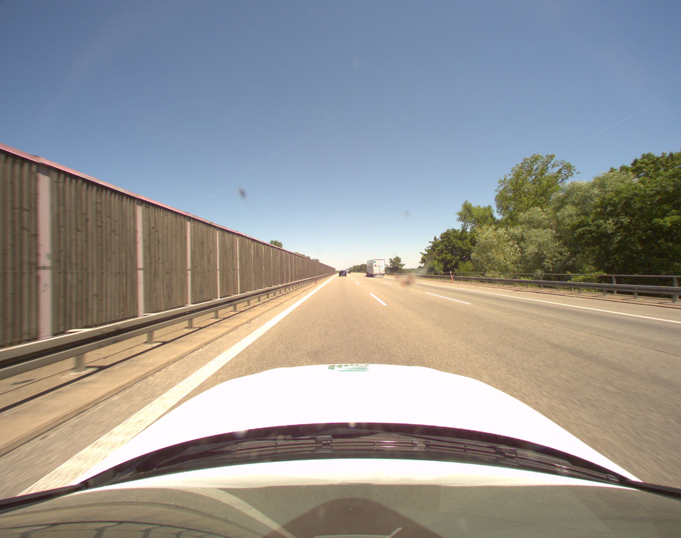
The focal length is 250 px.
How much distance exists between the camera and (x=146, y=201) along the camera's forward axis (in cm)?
657

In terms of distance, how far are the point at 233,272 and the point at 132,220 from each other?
19.2 ft

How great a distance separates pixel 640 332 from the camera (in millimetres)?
5978

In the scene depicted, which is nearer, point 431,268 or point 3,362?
point 3,362

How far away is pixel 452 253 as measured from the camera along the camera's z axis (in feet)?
145

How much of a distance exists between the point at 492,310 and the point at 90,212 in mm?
11451

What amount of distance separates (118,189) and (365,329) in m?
6.57

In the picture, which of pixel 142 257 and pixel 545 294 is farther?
pixel 545 294

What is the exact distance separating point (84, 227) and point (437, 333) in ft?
25.3

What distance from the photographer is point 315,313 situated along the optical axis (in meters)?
9.04

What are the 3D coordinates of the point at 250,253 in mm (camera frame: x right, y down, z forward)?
(-5205, -762, 13986)

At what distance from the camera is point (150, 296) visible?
261 inches

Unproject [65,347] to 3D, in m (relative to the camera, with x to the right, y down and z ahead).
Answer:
(-3.55, 1.00, 3.23)

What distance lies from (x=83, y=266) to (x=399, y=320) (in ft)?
24.2

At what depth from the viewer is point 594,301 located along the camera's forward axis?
38.8ft

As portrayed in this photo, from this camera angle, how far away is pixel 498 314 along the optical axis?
8431 millimetres

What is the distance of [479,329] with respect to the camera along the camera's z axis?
6452 mm

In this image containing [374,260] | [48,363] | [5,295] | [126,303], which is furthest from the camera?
[374,260]

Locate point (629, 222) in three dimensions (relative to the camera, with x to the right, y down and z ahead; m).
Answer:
(21.00, -3.31, 18.80)

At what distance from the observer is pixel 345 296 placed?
14899 millimetres

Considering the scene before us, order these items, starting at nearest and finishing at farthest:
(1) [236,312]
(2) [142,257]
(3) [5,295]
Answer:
(3) [5,295], (2) [142,257], (1) [236,312]

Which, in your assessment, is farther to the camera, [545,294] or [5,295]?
[545,294]

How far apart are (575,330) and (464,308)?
13.1ft
